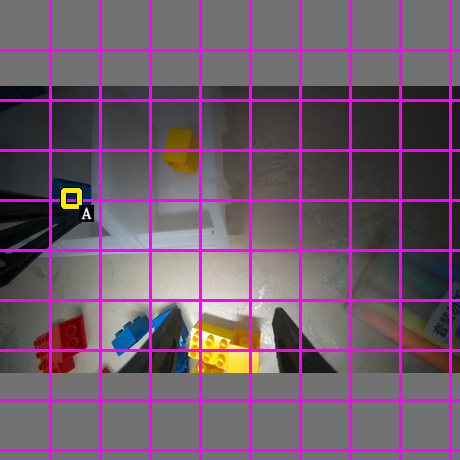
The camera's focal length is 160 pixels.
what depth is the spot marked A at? Approx. 169 mm.
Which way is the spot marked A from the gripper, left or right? Left.
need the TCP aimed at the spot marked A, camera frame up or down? Up.
